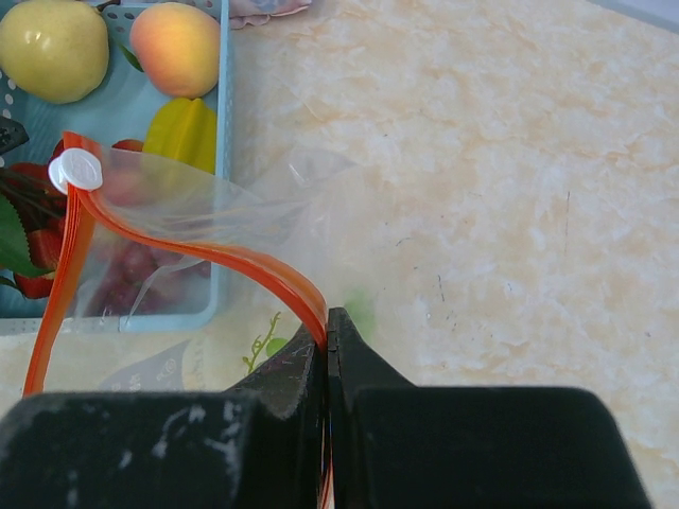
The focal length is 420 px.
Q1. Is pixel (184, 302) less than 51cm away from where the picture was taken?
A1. yes

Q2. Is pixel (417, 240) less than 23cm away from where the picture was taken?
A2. no

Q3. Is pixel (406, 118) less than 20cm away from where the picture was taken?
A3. no

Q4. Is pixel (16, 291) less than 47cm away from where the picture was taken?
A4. yes

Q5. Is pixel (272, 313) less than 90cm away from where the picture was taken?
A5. yes

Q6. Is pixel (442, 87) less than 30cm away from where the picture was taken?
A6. no

